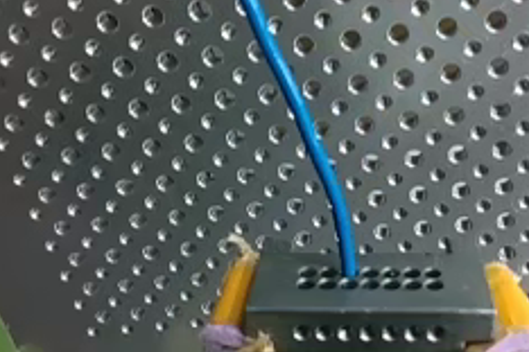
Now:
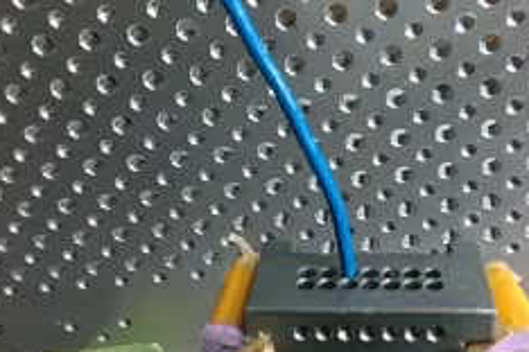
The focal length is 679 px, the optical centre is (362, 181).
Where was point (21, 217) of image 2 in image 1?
[106, 259]
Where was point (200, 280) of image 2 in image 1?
hidden
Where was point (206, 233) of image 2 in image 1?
hidden
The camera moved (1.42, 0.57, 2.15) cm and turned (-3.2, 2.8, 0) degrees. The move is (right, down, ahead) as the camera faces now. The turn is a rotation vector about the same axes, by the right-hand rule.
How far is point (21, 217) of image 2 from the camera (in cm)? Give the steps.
Same point in image 1: (106, 259)
Lens distortion: small
Without the rotation = (106, 259) rotated by (3.2, -2.8, 0) degrees = (69, 222)
Parallax in x = 69 - 21 = 48 px
Pixels from centre = 69 - 362 = -293 px
Depth = (focal length × move right - pixels from centre × move ahead) / parallax = (679 × 1.42 - (-293) × 2.15) / 48 = (964.18 - (-629.95)) / 48 = 1594.13 / 48 = 33.2 cm
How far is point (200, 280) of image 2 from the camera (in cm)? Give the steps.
Same point in image 1: hidden, so can't triangulate
Depth by eye ≈ 34.6 cm
